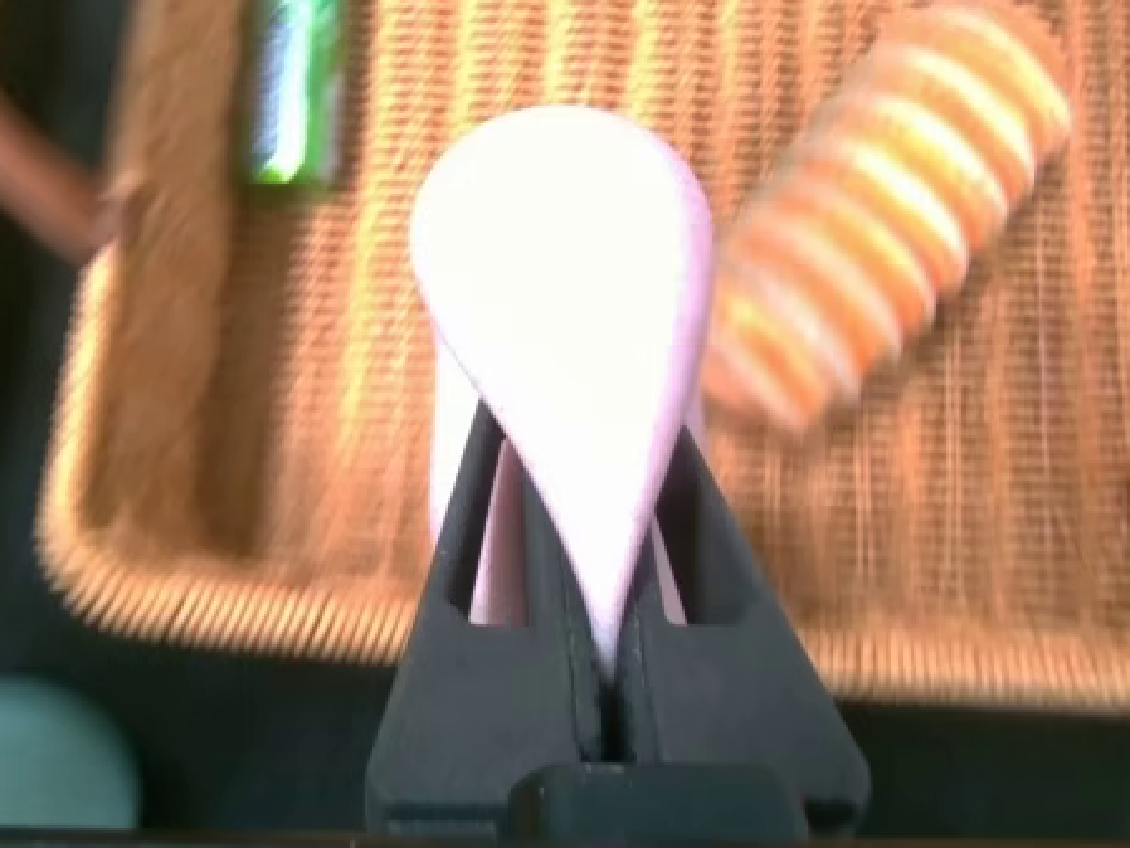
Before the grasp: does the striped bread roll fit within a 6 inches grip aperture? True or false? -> true
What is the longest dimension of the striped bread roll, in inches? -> 5.5 inches
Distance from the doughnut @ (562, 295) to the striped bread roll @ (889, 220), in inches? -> 6.7 inches
